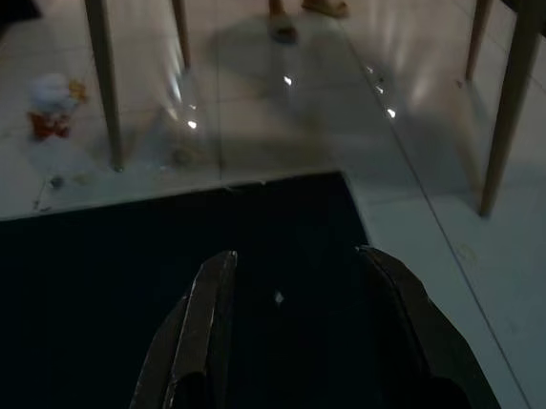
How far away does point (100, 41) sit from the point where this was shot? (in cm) Roughly 92.4cm from the viewpoint.
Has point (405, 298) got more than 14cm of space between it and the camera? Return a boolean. false
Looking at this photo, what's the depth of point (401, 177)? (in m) It's 1.115m away.
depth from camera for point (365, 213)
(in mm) Depth: 1038mm.
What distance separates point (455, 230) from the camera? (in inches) That's 39.0in.
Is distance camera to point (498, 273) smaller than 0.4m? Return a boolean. false
